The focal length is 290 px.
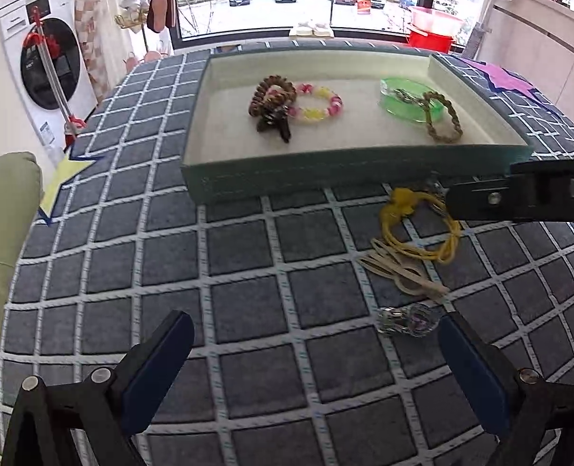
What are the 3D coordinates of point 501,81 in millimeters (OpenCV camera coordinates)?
(374, -272, 367)

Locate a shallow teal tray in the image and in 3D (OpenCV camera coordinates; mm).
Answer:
[350, 177], at (42, -37, 191)

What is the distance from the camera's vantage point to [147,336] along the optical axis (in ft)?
0.46

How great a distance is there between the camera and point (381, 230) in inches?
6.96

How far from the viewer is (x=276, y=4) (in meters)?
1.54

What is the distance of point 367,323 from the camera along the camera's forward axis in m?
0.14

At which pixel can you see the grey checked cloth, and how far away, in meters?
[236,265], 0.165 meters

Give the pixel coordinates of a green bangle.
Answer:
[410,106]

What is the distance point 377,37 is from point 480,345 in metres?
2.20

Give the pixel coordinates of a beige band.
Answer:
[400, 272]

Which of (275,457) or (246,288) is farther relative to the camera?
(246,288)

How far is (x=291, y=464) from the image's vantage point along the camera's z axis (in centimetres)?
10.1

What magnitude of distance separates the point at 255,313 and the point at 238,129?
0.16 metres

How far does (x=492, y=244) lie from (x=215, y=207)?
0.631ft

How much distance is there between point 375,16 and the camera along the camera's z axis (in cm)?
160.1

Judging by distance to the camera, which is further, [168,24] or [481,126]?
[168,24]

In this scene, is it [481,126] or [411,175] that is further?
[481,126]

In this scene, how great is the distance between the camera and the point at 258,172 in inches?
6.93

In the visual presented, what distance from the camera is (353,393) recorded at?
120mm

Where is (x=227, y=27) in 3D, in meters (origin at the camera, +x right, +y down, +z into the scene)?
(-0.449, -1.410, 1.640)

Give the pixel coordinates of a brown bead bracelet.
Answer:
(270, 99)

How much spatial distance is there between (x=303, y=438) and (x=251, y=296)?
0.256 feet

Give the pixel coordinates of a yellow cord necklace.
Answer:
[417, 227]
